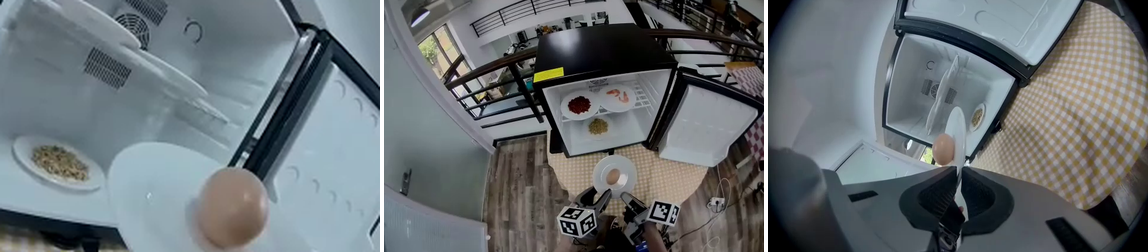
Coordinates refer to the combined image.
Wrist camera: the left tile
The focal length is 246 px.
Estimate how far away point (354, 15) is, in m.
1.98
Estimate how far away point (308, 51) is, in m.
0.39
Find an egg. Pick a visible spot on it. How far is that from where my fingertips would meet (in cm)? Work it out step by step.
Where the fingertips would meet: pixel (211, 248), depth ≈ 11.0 cm
Egg: pixel (233, 205), depth ≈ 11.8 cm
Forward = object depth − fingertip depth = 11.8 − 11.0 = 0.8 cm
Right of the fingertips ≈ 1.1 cm
Down from the fingertips ≈ -1.9 cm
Total distance = √(forward² + right² + down²) = √(0.8² + 1.1² + (-1.9)²) = 2.3 cm
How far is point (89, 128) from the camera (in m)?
0.45
